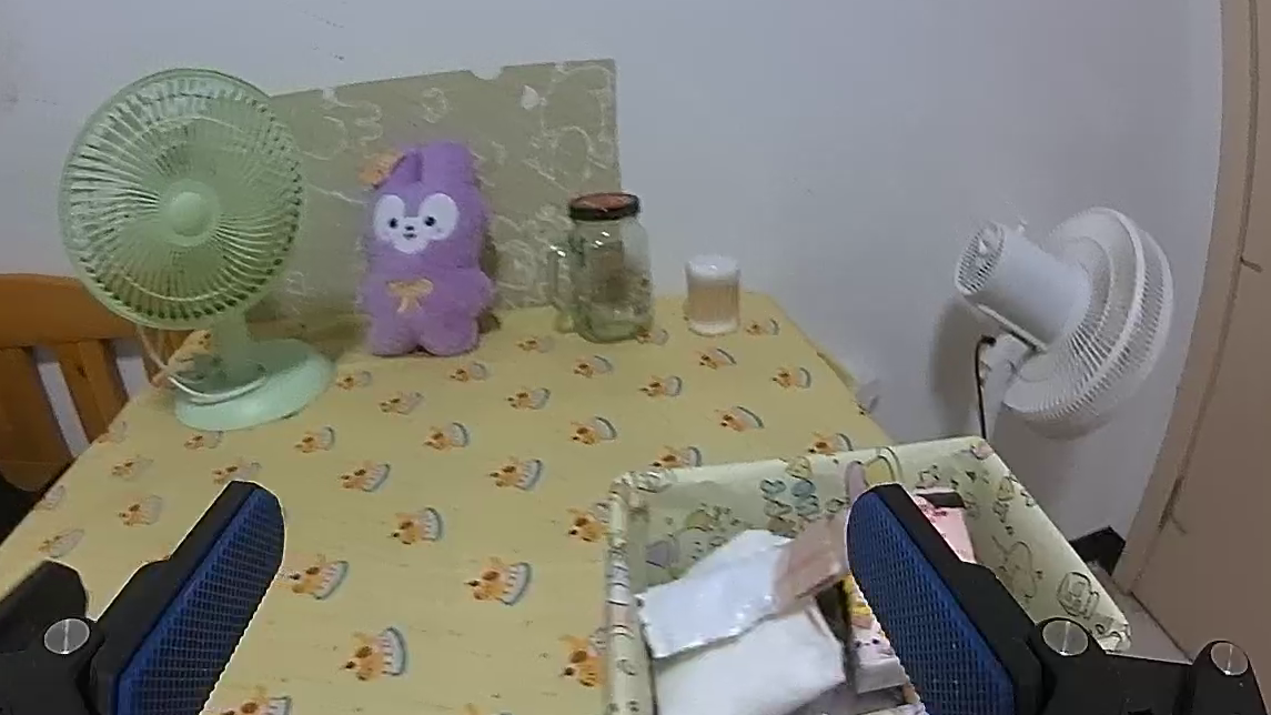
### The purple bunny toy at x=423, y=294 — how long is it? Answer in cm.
Approx. 22.2cm.

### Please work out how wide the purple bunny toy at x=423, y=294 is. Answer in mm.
Approx. 122mm.

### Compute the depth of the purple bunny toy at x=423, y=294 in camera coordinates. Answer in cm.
Approx. 67.8cm.

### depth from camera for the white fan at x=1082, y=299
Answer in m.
Approx. 0.625m.

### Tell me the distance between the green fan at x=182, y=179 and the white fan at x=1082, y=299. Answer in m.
Approx. 0.915m.

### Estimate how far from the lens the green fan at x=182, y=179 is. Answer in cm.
Approx. 47.1cm.

